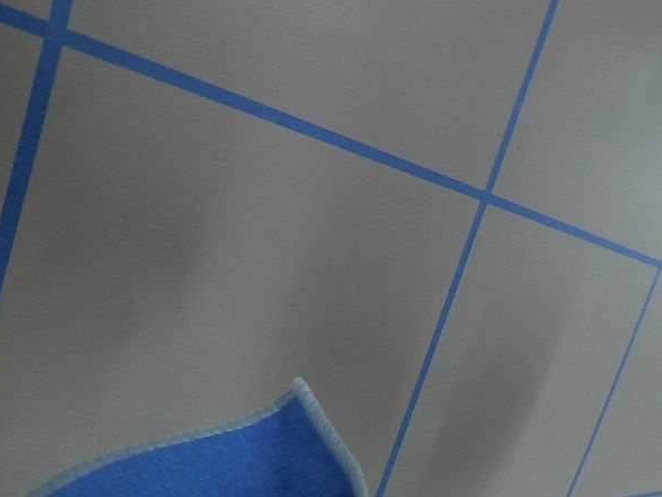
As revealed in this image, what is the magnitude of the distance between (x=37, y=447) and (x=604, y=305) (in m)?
0.67

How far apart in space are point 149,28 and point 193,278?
17.1 cm

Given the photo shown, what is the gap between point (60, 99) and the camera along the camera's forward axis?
1.017 feet

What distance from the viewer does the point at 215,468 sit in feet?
0.72

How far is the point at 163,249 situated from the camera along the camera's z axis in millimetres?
365

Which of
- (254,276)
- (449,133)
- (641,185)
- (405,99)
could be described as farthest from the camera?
(641,185)

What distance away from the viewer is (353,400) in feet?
1.64

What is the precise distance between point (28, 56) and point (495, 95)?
38.5 centimetres

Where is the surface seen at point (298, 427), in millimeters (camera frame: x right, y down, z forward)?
(-14, 78, 226)

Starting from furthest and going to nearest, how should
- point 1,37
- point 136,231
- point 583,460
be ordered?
1. point 583,460
2. point 136,231
3. point 1,37

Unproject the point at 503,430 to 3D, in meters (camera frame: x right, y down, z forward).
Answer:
(0.215, 0.228, 0.647)

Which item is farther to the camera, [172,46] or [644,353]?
[644,353]

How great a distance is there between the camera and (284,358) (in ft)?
1.46

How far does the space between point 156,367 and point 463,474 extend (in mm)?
421

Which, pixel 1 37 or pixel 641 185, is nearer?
pixel 1 37

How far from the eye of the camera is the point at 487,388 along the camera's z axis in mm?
608

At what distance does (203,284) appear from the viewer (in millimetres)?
388

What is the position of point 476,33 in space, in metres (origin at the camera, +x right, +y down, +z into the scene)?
(0.129, -0.190, 0.461)

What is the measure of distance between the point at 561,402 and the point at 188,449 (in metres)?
0.62

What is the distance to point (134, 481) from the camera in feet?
0.71

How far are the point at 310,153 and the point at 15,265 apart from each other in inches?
8.55

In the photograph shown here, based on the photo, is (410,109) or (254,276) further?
(410,109)

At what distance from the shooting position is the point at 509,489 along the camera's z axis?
2.270ft
